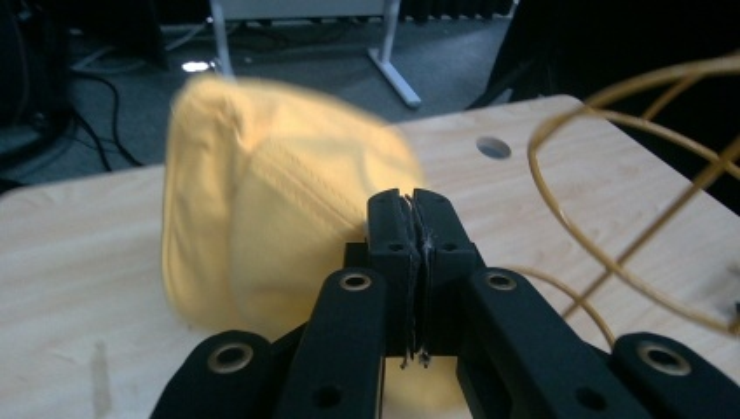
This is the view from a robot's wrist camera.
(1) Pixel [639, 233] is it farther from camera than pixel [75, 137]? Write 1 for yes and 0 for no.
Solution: 0
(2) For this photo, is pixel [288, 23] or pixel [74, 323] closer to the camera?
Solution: pixel [74, 323]
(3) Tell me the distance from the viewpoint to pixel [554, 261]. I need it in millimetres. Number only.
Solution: 404
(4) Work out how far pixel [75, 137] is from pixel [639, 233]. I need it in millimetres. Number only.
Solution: 1592
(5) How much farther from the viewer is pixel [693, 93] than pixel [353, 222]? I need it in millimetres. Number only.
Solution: 1008
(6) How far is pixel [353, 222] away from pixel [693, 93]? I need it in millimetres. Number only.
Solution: 1451
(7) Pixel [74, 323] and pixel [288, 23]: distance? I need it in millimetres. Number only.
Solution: 2139
